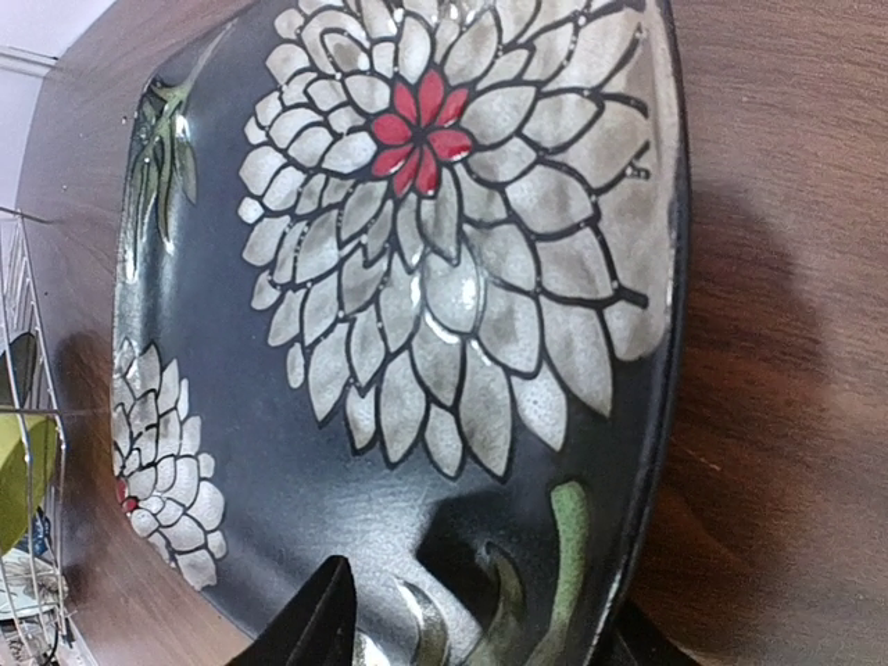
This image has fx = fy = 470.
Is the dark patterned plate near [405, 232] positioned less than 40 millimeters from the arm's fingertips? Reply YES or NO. NO
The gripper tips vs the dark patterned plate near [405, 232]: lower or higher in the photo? lower
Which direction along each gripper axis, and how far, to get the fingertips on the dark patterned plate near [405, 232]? 12 millimeters left, 66 millimeters up and 39 millimeters forward
